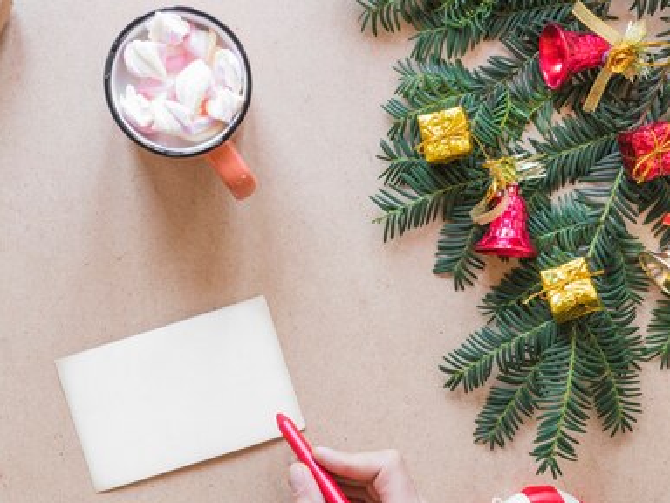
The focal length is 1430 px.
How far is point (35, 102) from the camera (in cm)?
90.8
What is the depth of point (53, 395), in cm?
90.9
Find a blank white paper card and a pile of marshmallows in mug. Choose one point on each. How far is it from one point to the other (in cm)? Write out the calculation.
Blank white paper card: pixel (178, 393), depth ≈ 90.9 cm
Pile of marshmallows in mug: pixel (182, 81), depth ≈ 84.7 cm
Gap in the image plane ≈ 18.6 cm
Depth gap = 90.9 − 84.7 = 6.2 cm
Distance = √(gap in the image plane² + depth gap²) = √(18.6² + 6.2²) = 19.6 cm
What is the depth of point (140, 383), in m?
0.91
